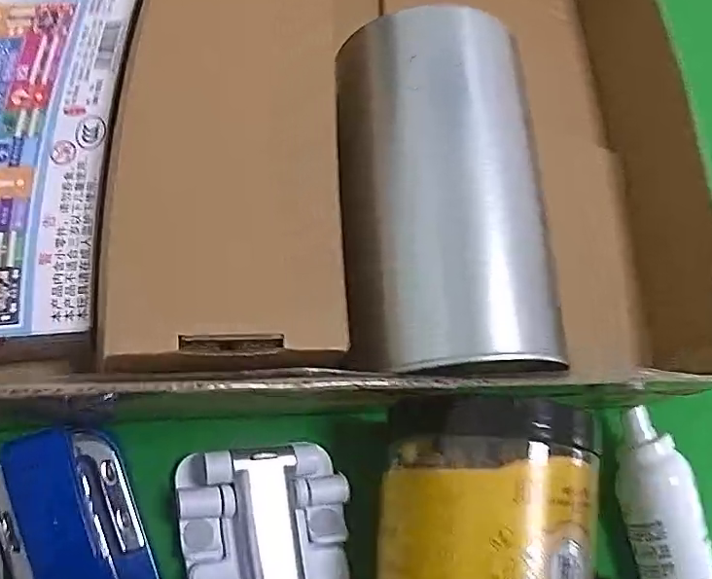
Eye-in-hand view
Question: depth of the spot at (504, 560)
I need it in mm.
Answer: 178 mm.

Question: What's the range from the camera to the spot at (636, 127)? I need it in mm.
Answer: 357 mm.

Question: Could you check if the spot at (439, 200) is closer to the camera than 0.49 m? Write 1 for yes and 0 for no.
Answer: 1

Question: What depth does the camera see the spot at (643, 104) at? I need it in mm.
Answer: 354 mm.

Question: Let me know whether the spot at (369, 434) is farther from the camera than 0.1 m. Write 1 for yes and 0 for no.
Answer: 1

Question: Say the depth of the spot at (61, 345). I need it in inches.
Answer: 7.2 in.

